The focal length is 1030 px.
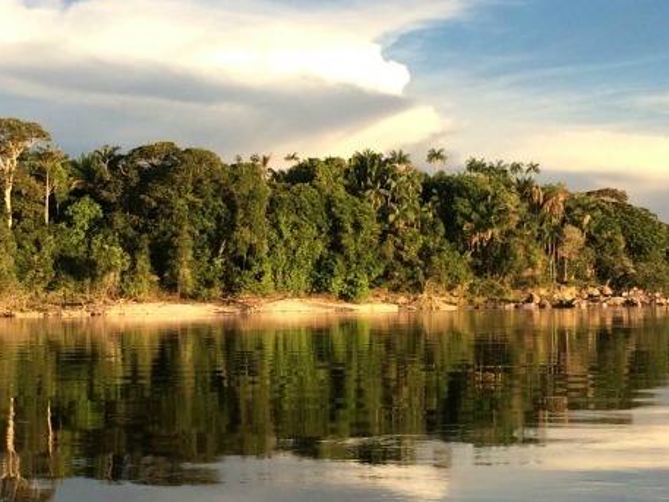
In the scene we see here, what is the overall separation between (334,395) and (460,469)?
33.4 ft

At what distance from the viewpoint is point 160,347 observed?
46005 mm

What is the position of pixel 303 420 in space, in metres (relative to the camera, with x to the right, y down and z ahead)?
(-0.61, 3.33, 20.20)

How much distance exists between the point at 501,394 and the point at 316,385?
15.7 ft

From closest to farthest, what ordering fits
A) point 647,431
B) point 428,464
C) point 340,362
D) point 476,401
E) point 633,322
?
point 428,464 < point 647,431 < point 476,401 < point 340,362 < point 633,322

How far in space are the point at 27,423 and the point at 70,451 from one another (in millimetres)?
3580

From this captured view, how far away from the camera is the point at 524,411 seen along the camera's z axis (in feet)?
72.4

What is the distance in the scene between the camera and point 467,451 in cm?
1643

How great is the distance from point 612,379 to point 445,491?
18.3 meters

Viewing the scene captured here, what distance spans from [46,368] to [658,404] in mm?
18897

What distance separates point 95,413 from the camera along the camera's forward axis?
20865mm

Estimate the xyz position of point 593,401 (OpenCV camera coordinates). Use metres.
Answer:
(5.82, 3.44, 24.22)

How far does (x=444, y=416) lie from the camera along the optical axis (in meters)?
21.0

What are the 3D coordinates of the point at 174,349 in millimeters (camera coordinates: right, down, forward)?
(-6997, 4316, 44699)

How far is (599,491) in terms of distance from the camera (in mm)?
13443

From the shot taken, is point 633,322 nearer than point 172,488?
No

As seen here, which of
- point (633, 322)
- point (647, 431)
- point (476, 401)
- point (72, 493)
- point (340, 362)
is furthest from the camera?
point (633, 322)

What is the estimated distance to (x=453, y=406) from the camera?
22893mm

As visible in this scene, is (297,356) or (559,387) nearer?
(559,387)

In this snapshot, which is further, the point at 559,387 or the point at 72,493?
the point at 559,387

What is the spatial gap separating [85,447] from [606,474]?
26.1ft

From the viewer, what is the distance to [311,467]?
14832 mm

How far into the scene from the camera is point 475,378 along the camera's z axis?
1175 inches
